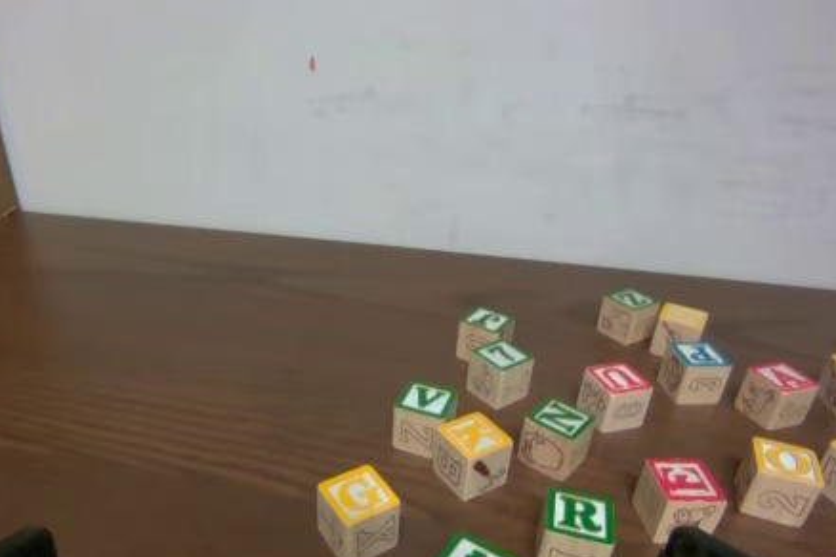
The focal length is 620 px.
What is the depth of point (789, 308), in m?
0.523
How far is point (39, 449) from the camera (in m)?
0.361
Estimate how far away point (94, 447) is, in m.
0.363
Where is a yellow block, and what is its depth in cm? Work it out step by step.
Position in the image: (359, 495)
Endpoints: (331, 505), (386, 483)
Size in pixels = √((386 − 331)² + (505 − 483)²) = 59 px
Physical size ≈ 2.9 cm
Distance from the camera = focal length × physical size ÷ size in pixels = 620 × 2.9 ÷ 59 = 30.5 cm
